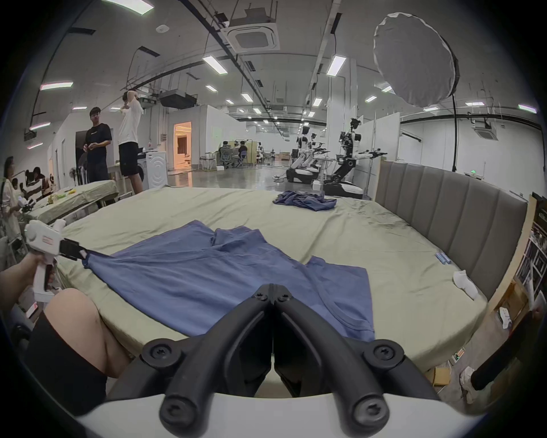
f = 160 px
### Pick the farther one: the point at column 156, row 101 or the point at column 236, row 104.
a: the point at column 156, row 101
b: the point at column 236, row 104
b

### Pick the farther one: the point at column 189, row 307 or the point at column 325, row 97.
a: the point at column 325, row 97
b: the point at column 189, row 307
a

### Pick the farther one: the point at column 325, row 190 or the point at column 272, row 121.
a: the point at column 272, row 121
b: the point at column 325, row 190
a

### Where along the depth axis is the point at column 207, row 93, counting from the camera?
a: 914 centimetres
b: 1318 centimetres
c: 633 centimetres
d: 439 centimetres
c

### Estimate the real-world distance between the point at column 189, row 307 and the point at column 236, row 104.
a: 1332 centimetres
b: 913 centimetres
b

